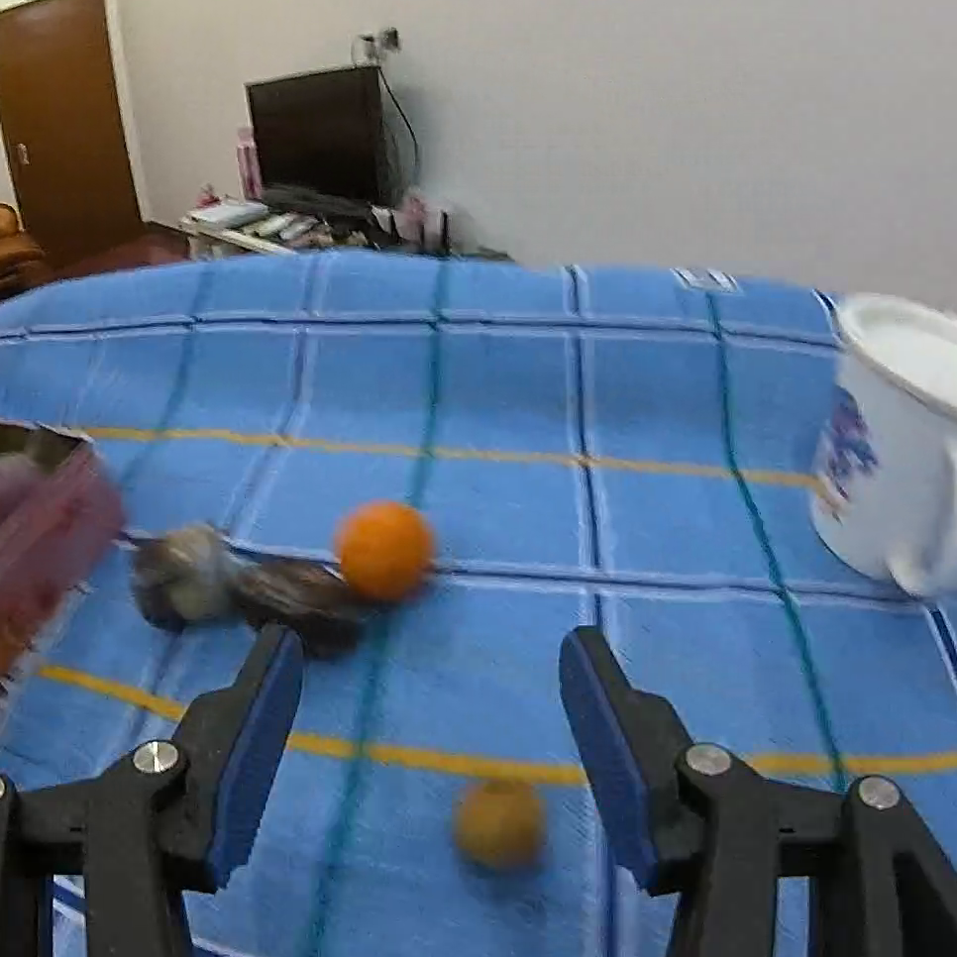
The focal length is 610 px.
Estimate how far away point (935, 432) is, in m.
0.158
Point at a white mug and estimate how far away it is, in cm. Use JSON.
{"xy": [916, 446], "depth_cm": 16.7}
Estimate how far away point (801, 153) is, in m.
0.837
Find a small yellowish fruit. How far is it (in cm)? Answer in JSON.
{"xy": [497, 822], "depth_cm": 13.8}
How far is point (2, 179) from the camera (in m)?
2.987
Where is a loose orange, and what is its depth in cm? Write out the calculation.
Pixel: (383, 550)
Edge pixels: (335, 552), (435, 552)
Size in pixels = 435 - 335 = 100 px
True size ≈ 3.5 cm
Depth = focal length * true size / size in pixels = 610 * 3.5 / 100 = 21.4 cm
